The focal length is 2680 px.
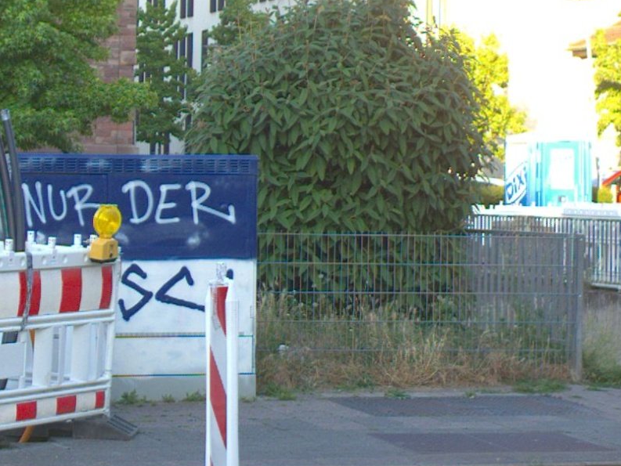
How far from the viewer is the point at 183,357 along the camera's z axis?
58.2 ft

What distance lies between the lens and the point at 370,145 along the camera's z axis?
20.2m

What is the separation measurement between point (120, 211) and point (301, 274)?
520 centimetres

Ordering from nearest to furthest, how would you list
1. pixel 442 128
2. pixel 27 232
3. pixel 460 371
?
1. pixel 27 232
2. pixel 460 371
3. pixel 442 128

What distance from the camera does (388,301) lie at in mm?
20510

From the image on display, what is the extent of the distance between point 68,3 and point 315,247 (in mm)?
26603

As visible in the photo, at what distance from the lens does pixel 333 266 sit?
20.5 m

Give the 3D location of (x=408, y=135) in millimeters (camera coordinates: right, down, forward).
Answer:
(741, -740, 20466)

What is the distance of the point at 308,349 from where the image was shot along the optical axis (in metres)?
18.5

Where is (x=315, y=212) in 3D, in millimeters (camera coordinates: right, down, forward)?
(36, -151, 20333)

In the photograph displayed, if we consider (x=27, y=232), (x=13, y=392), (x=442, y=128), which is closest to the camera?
(x=13, y=392)

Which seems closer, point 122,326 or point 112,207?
point 122,326

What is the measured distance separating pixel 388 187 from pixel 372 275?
2.65 ft

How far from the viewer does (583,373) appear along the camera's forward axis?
745 inches

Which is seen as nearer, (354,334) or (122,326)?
(122,326)

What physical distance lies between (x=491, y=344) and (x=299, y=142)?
2325 mm

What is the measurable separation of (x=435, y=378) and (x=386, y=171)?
2387 millimetres

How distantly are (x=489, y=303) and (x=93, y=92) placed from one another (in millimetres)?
27027

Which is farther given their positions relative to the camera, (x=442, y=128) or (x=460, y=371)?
(x=442, y=128)

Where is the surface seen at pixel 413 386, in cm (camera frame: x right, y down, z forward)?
(69, 103, 1816)

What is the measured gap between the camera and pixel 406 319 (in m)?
19.5

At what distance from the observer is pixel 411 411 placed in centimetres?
1676

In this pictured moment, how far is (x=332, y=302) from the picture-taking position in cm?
2094
